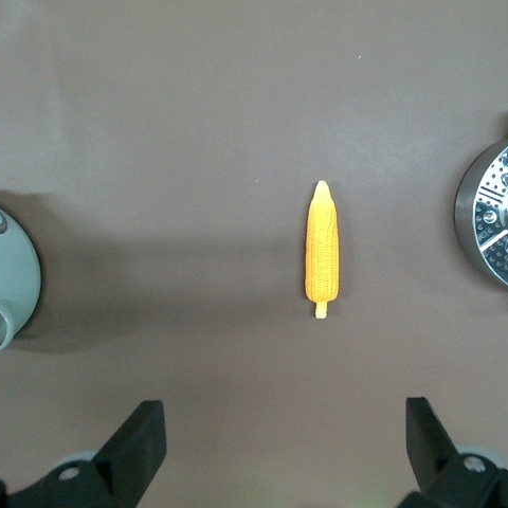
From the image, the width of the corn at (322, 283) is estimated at 0.05 meters.
